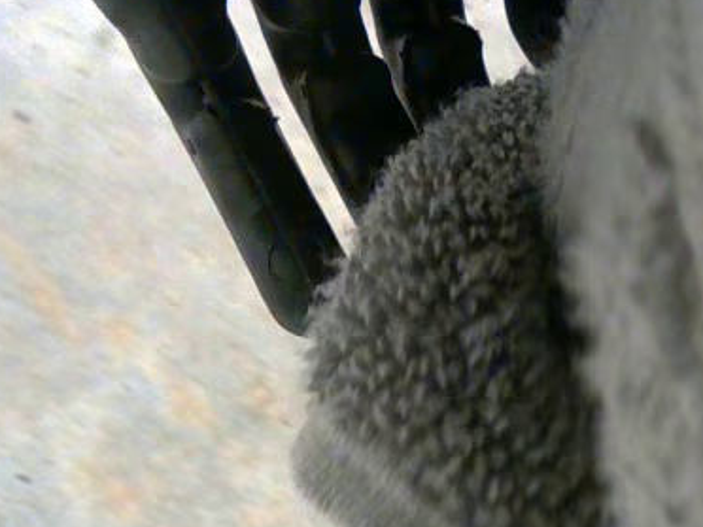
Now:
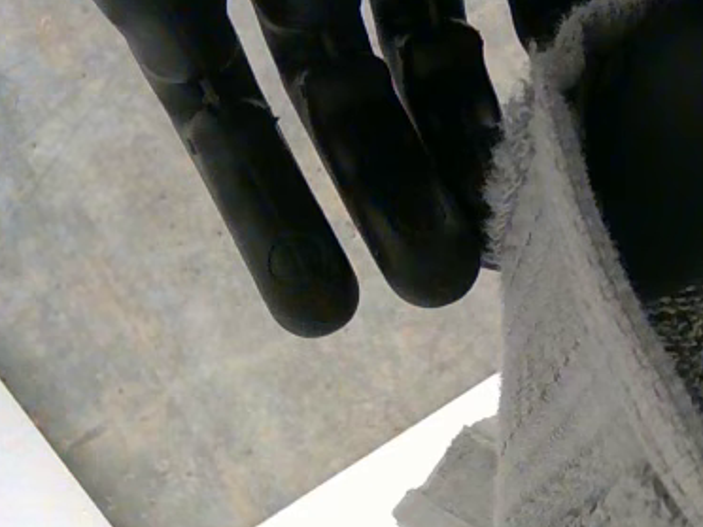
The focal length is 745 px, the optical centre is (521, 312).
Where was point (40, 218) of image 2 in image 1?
out of view
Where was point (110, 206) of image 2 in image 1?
out of view
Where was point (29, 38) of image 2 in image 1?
[102, 502]
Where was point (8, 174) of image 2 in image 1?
out of view
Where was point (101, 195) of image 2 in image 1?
out of view
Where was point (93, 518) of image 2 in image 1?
out of view
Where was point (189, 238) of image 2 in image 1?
out of view
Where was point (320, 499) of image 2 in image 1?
out of view
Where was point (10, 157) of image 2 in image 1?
out of view
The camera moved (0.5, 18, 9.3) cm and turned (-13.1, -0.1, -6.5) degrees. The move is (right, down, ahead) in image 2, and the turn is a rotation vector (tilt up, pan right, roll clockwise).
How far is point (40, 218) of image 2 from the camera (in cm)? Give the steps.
Same point in image 1: out of view, so can't triangulate
Depth by eye ≈ 56.6 cm
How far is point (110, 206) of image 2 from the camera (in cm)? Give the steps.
Same point in image 1: out of view, so can't triangulate
Depth by eye ≈ 57.5 cm
